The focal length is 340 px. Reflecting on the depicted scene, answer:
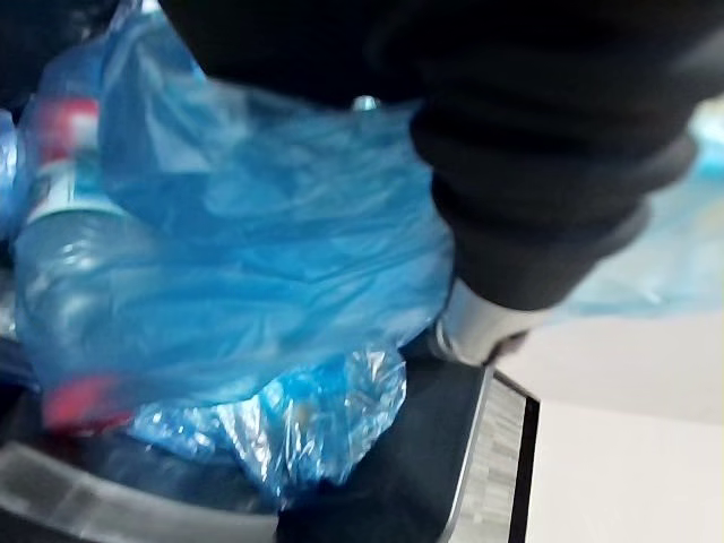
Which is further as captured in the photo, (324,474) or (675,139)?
(324,474)

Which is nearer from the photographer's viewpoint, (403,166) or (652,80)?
(652,80)

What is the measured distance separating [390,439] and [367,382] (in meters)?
0.051

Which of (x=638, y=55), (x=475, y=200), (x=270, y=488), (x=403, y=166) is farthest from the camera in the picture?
(x=270, y=488)

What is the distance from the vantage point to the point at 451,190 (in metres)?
0.063

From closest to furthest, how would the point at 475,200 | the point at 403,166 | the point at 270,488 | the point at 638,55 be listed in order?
1. the point at 638,55
2. the point at 475,200
3. the point at 403,166
4. the point at 270,488

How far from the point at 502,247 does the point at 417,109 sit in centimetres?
3.0

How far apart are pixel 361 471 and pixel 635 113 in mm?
282

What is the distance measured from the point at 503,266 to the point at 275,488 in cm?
22.0

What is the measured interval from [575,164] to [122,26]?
161 millimetres

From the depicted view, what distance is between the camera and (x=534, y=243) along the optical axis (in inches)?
2.42

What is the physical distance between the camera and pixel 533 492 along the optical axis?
1.011m

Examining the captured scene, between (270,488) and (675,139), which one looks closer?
(675,139)

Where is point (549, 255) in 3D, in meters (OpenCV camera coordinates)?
(0.032, -0.005, 0.062)

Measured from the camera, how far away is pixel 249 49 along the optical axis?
0.059m

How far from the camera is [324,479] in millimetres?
242

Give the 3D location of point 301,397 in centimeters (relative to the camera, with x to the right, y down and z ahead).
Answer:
(-5.0, 8.1, 23.9)

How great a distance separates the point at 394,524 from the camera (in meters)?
0.229

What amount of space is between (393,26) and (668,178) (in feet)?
0.141

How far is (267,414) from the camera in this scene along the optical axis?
0.222 m

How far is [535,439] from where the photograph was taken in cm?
106.7

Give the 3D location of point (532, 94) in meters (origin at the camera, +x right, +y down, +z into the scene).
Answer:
(0.020, -0.024, 0.043)

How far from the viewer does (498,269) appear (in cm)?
7.3
